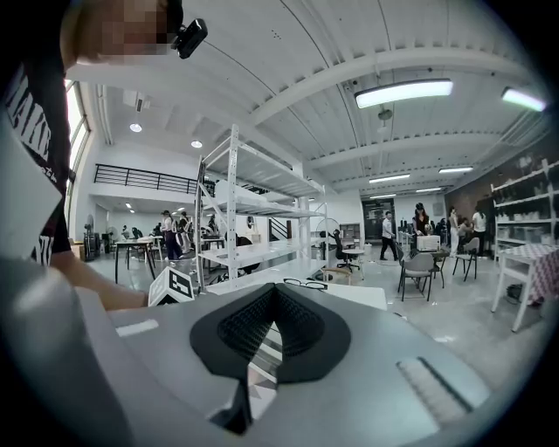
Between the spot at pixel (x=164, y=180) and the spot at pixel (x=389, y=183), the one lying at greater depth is the spot at pixel (x=164, y=180).
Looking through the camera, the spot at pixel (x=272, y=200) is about 5.7 m away.
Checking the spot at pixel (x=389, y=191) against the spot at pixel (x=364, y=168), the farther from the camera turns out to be the spot at pixel (x=389, y=191).
